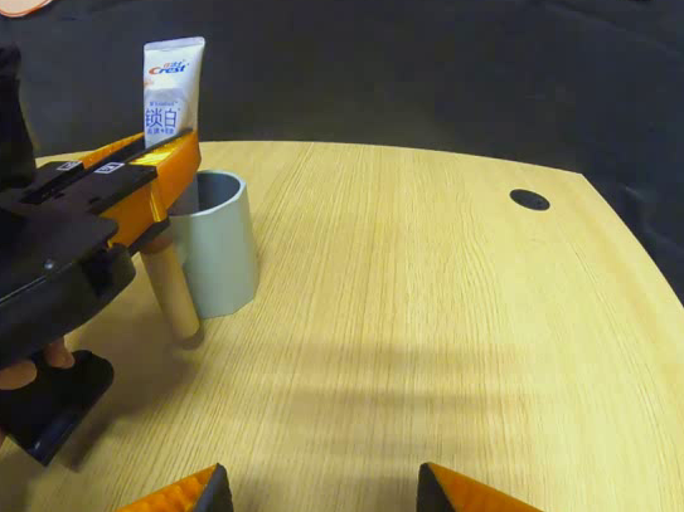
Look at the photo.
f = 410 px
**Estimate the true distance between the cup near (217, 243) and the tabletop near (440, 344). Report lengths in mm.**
About 182 millimeters

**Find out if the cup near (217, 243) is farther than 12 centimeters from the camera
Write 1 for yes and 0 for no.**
1

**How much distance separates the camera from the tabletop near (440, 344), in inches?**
About 11.5 inches

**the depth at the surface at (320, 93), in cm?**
About 53.8 centimeters

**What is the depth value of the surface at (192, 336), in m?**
About 0.291 meters

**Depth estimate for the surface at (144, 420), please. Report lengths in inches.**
About 8.9 inches

